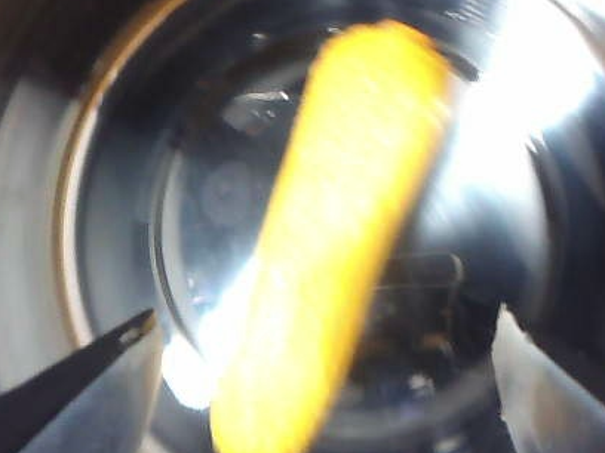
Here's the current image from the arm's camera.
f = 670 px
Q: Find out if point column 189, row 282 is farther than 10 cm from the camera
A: Yes
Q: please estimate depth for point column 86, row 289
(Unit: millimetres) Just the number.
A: 227
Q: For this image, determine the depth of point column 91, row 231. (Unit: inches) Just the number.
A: 9.1
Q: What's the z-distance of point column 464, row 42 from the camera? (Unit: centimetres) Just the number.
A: 21.8
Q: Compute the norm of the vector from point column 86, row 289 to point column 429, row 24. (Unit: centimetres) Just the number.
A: 14.5
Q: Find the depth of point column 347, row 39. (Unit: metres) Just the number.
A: 0.186
